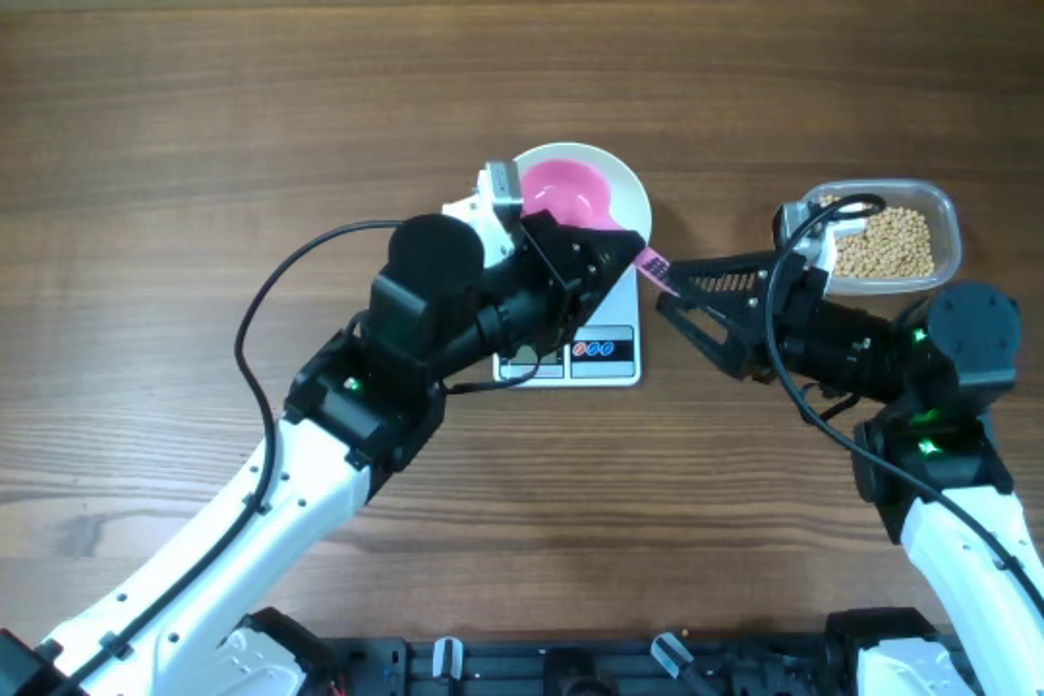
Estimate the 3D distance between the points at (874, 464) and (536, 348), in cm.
24.7
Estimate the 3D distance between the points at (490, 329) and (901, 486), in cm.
28.6
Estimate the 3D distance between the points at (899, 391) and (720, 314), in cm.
13.7
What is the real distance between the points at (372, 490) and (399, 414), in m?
0.05
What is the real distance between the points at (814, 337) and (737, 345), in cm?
7.6
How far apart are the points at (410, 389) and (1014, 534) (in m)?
0.38
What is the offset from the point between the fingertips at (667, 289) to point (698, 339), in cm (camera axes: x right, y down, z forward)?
2.8, 3.7, 2.6
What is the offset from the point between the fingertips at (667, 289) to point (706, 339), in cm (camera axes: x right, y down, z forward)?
3.4, 3.7, 2.6
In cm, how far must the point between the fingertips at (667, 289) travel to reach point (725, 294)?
6.1
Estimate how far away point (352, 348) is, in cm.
56.6
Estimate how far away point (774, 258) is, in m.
0.59
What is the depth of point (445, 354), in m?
0.57
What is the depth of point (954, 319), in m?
0.54
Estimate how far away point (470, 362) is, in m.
0.59
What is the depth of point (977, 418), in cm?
59.7
